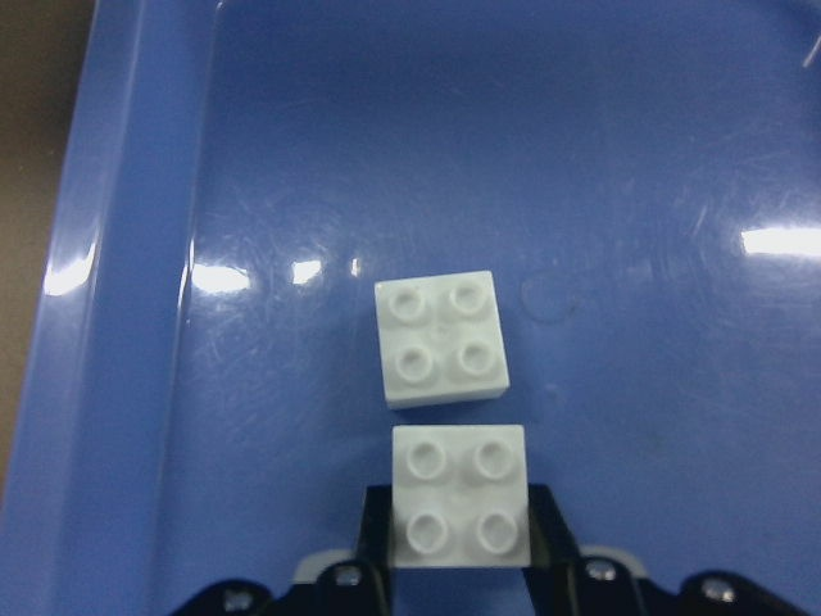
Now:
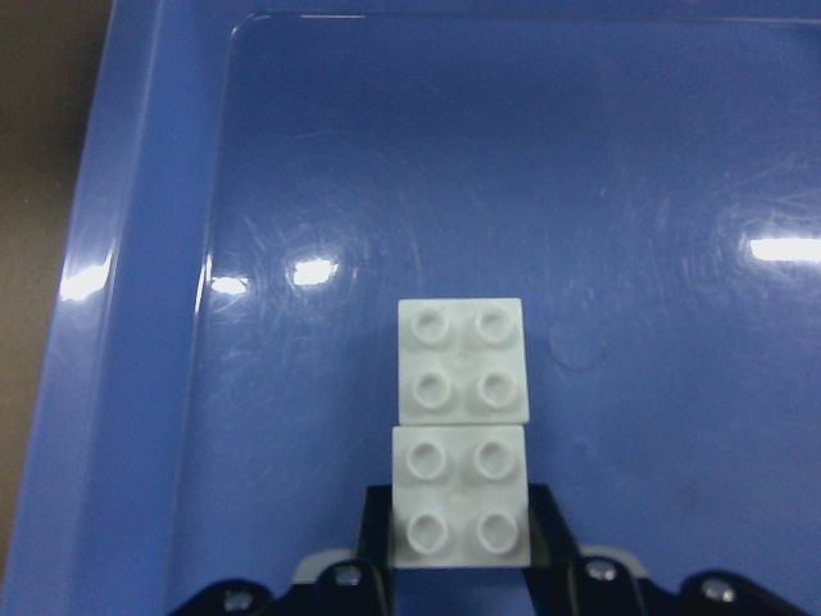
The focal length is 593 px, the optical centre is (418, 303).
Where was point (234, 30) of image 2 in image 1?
[220, 3]
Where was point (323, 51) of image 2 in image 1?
[306, 25]
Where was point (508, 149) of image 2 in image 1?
[483, 116]
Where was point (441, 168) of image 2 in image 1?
[419, 134]
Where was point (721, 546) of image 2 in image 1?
[684, 485]
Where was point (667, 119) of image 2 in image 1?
[636, 87]
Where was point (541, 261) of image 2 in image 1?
[515, 221]
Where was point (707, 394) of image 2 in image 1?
[672, 344]
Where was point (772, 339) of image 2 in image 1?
[735, 292]
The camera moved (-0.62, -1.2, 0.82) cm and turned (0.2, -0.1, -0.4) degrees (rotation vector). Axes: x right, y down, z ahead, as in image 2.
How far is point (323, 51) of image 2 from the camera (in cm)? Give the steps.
Same point in image 1: (306, 25)
Lens distortion: small
Corrected for the turn = (306, 25) rotated by (-0.2, 0.1, 0.4) degrees = (309, 27)
Disparity in y = 27 - 51 = -24 px
Pixels from centre = 27 - 303 = -276 px
Depth = (focal length · move down - pixels from centre · move ahead) / disparity = (593 · (-1.2) - (-276) · 0.82) / (-24) = (-711.6 - (-226.32)) / (-24) = -485.28 / (-24) = 20.2 cm
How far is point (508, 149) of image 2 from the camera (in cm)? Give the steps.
Same point in image 1: (483, 116)
Lens distortion: small
Corrected for the turn = (483, 116) rotated by (-0.2, 0.1, 0.4) degrees = (485, 119)
Disparity in y = 119 - 149 = -30 px
Pixels from centre = 119 - 303 = -184 px
Depth = (focal length · move down - pixels from centre · move ahead) / disparity = (593 · (-1.2) - (-184) · 0.82) / (-30) = (-711.6 - (-150.88)) / (-30) = -560.72 / (-30) = 18.7 cm
